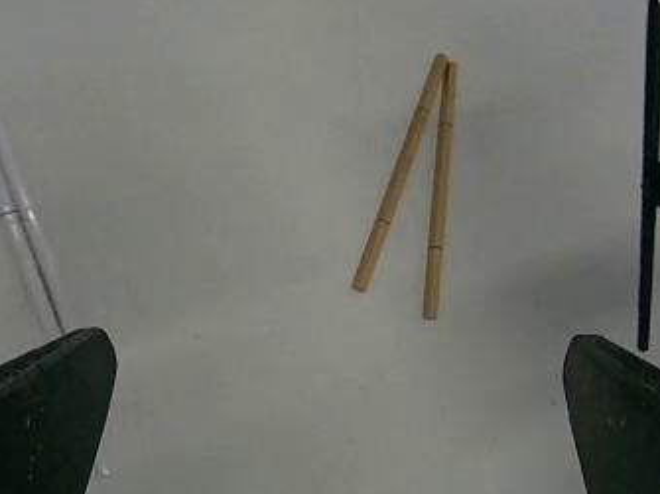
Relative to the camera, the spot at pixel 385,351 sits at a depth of 16 in.
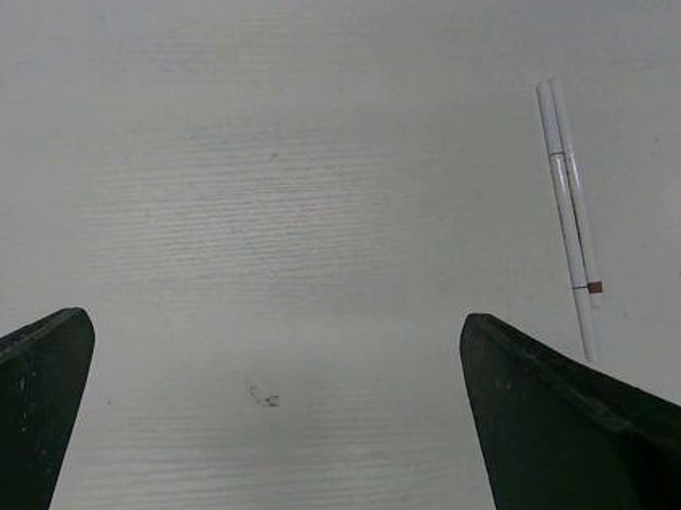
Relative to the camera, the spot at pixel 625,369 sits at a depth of 14 in.
